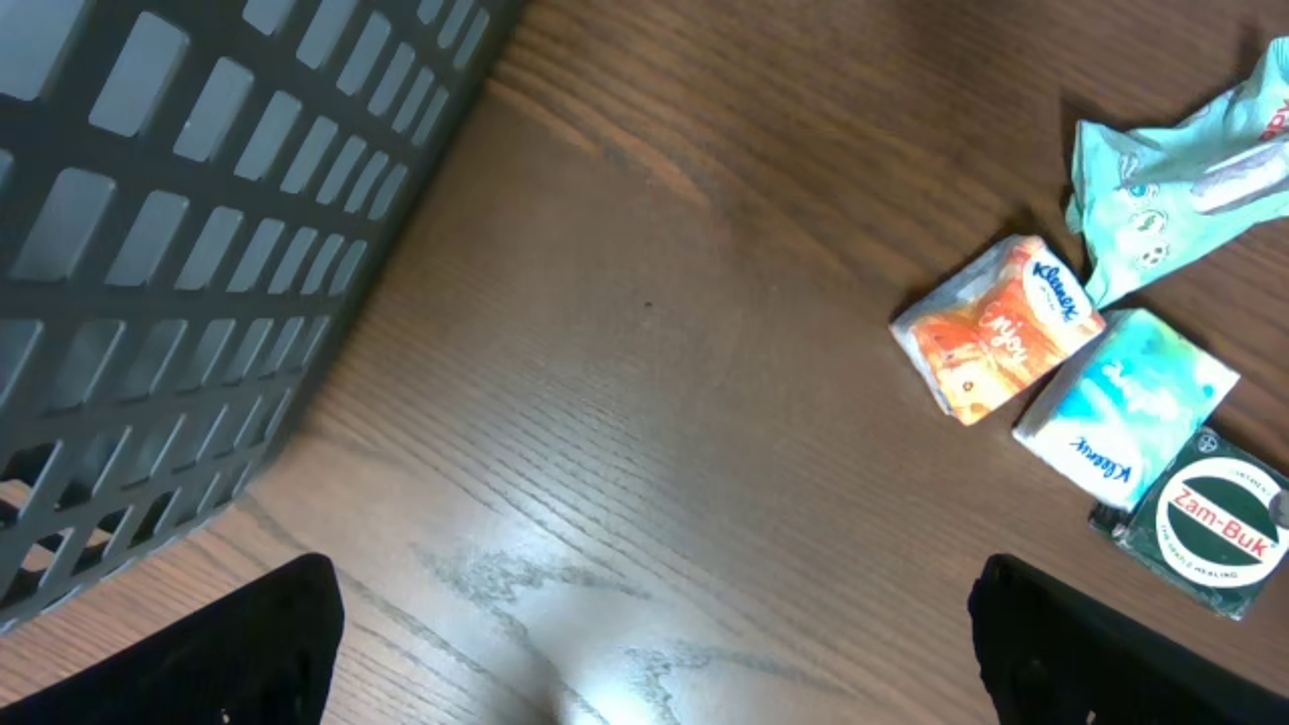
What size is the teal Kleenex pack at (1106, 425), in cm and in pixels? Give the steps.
Actual span ≈ 7.5 cm
Endpoints: (1065, 477), (1180, 336)
Span in pixels = √((1180 − 1065)² + (477 − 336)²) = 182 px
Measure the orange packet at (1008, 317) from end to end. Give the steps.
Actual span ≈ 7.4 cm
Endpoints: (925, 377), (1071, 273)
Span in pixels = √((1071 − 925)² + (377 − 273)²) = 179 px
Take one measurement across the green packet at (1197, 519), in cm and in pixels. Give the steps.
Actual span ≈ 6.2 cm
Endpoints: (1161, 574), (1243, 452)
Span in pixels = √((1243 − 1161)² + (574 − 452)²) = 147 px
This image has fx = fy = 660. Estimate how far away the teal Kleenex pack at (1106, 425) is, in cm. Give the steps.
Distance from the camera = focal length × actual span / span in pixels = 660 × 7.5 / 182 = 27.2 cm
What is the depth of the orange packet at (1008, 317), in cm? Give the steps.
Distance from the camera = focal length × actual span / span in pixels = 660 × 7.4 / 179 = 27.3 cm
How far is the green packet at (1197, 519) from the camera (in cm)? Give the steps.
Distance from the camera = focal length × actual span / span in pixels = 660 × 6.2 / 147 = 27.8 cm
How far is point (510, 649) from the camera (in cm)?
32.4
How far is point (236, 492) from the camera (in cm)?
29.8
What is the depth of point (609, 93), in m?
0.313
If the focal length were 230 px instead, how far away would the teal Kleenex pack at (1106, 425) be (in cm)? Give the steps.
Distance from the camera = focal length × actual span / span in pixels = 230 × 7.5 / 182 = 9.5 cm
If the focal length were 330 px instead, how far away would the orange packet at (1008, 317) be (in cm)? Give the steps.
Distance from the camera = focal length × actual span / span in pixels = 330 × 7.4 / 179 = 13.6 cm
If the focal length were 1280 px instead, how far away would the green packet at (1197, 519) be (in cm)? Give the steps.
Distance from the camera = focal length × actual span / span in pixels = 1280 × 6.2 / 147 = 54.0 cm
